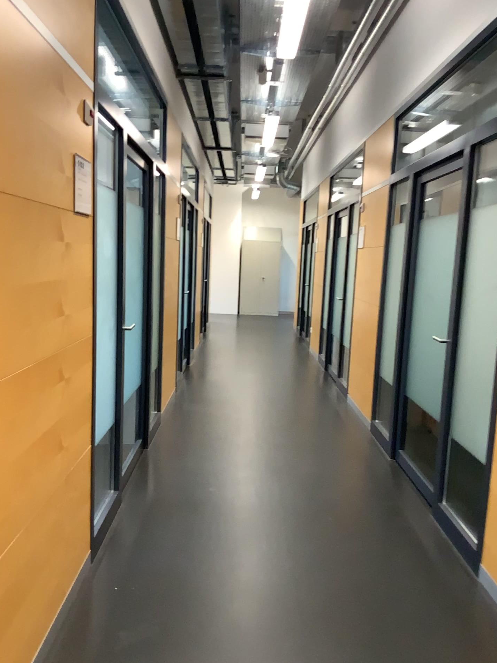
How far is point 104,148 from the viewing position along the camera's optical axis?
2.52m

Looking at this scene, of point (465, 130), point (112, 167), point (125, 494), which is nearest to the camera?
point (112, 167)

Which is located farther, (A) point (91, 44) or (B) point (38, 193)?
(A) point (91, 44)

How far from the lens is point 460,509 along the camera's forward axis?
10.7 feet

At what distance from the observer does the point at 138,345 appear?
386 cm

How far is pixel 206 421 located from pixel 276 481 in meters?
1.30

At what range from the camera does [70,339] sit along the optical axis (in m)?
2.12

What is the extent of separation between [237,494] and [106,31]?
255 centimetres

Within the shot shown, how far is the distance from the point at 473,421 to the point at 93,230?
205 centimetres

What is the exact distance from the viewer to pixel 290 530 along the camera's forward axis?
2934 millimetres

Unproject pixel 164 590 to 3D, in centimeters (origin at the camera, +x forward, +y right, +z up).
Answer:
(237, -36, -110)

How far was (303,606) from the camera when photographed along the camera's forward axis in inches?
90.5

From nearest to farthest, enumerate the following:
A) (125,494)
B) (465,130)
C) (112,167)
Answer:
(112,167) → (465,130) → (125,494)

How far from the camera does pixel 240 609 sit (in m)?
2.26

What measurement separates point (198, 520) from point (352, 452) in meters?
1.59

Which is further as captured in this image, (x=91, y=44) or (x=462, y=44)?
(x=462, y=44)

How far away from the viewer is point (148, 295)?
3990 mm

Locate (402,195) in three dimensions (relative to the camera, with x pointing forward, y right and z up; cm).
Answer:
(410, 114, 100)

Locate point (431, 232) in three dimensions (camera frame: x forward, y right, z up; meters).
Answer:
(3.85, 1.27, 0.69)

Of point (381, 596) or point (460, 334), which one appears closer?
point (381, 596)

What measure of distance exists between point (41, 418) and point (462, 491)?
8.51 feet

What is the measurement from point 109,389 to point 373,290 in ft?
8.71

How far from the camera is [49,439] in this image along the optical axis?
6.33 feet
